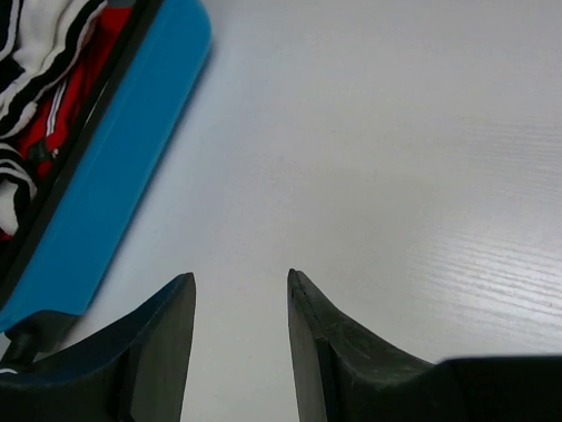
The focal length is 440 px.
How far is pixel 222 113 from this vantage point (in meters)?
0.446

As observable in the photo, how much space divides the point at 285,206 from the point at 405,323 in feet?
0.447

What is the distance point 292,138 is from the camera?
404 millimetres

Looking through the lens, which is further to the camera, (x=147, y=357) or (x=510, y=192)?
(x=510, y=192)

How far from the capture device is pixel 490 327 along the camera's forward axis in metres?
0.291

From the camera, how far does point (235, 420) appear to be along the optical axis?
1.028 feet

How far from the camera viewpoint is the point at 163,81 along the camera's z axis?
0.406 m

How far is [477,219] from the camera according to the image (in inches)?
12.65

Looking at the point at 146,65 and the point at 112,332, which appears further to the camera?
the point at 146,65

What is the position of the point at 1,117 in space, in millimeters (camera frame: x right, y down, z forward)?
(-244, -82, 370)

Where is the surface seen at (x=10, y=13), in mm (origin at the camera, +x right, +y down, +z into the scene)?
(-239, -175, 377)

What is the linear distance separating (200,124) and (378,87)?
178mm

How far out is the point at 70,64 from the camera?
1.230 ft

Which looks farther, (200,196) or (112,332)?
(200,196)

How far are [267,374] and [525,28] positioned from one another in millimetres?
344

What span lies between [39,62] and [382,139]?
1.006 ft

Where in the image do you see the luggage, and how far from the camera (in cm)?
[109,166], 36.7 cm

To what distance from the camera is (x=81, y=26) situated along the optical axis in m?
0.375
